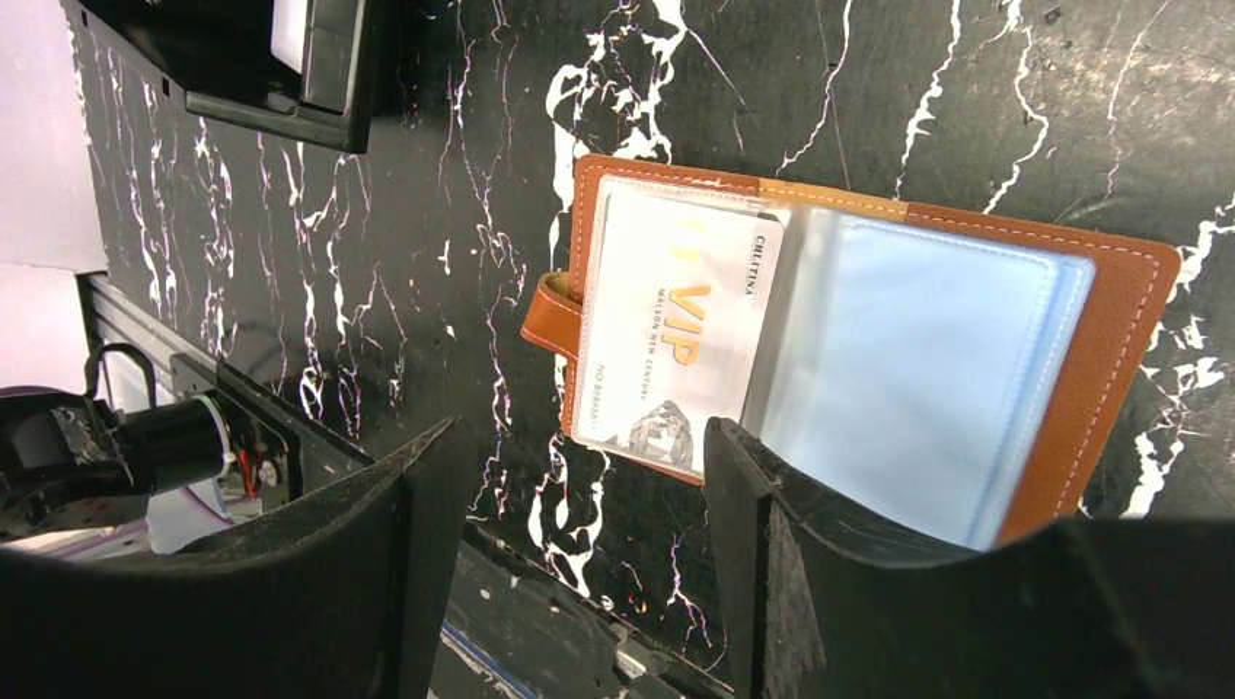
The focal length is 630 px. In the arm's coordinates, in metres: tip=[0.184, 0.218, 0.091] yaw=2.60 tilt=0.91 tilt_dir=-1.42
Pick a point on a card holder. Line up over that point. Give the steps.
Card holder: at (1082, 331)
Where the gripper would land: (719, 377)
Gap right in the image ≈ 0.090 m
Gap up in the image ≈ 0.023 m
Image right, in the arm's axes = (cos(yaw), sin(yaw)) = (cos(2.60), sin(2.60)) = (-0.857, 0.516)
Image up, in the arm's axes = (-sin(yaw), cos(yaw)) = (-0.516, -0.857)
Move = gap right × image right + gap up × image up = 0.090 × (-0.857, 0.516) + 0.023 × (-0.516, -0.857) = (-0.089, 0.027) m
Target = tip + move = (0.184, 0.218) + (-0.089, 0.027) = (0.095, 0.245) m
Distance to move = √((-0.089)² + 0.027²) = 0.093 m
Lined up before moving (within 0.02 m)? 0.093 ≥ 0.02, so no
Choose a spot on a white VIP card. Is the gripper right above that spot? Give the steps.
White VIP card: at (683, 268)
Where the gripper would land: (719, 377)
Gap right in the image ≈ -0.011 m
Gap up in the image ≈ 0.033 m
Image right, in the arm's axes = (cos(yaw), sin(yaw)) = (cos(2.60), sin(2.60)) = (-0.857, 0.516)
Image up, in the arm's axes = (-sin(yaw), cos(yaw)) = (-0.516, -0.857)
Move = gap right × image right + gap up × image up = -0.011 × (-0.857, 0.516) + 0.033 × (-0.516, -0.857) = (-0.008, -0.034) m
Target = tip + move = (0.184, 0.218) + (-0.008, -0.034) = (0.176, 0.184) m
Distance to move = √((-0.008)² + (-0.034)²) = 0.035 m
Lined up (within 0.02 m)? 0.035 ≥ 0.02, so no
